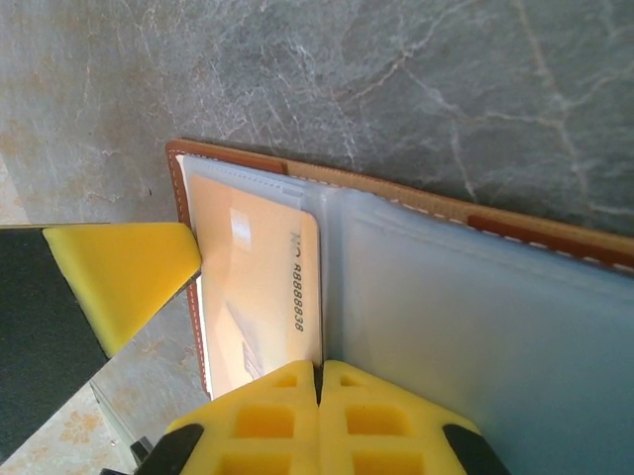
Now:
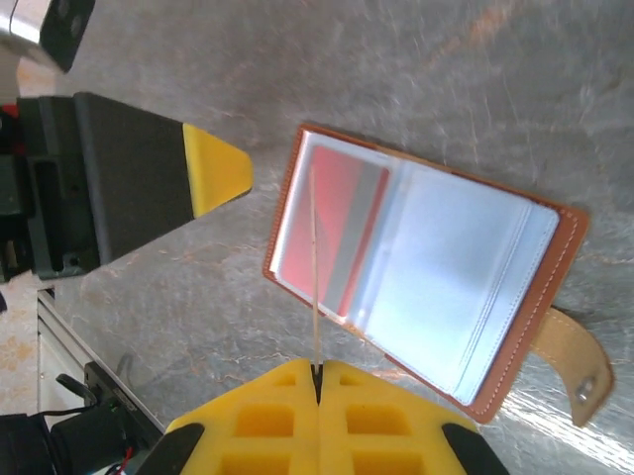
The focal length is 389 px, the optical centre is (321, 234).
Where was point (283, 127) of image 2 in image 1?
[162, 160]
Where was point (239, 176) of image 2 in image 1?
moved
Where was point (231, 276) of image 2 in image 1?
[198, 384]
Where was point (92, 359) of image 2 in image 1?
[137, 437]
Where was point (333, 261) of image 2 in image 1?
hidden
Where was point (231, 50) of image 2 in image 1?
[69, 49]
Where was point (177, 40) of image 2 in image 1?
[29, 56]
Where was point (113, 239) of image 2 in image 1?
moved
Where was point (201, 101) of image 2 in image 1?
[80, 139]
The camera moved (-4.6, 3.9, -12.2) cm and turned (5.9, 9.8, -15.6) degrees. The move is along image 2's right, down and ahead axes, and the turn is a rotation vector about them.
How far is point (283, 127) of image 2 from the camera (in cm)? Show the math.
Same point in image 1: (162, 160)
Lens distortion: small
Corrected for the turn = (162, 160) rotated by (-5.9, -9.8, 15.6) degrees = (106, 144)
Disparity in x = 106 − 283 = -177 px
Pixels from centre = 106 − 321 = -215 px
Depth = (focal length × move right − pixels from centre × move ahead) ÷ disparity = (389 × (-4.6) − (-215) × (-12.2)) ÷ (-177) = (-1789.4 − 2623) ÷ (-177) = -4412.4 ÷ (-177) = 24.9 cm
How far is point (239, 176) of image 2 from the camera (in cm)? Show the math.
Same point in image 1: it moved, so can't triangulate
Depth ≈ 16.6 cm
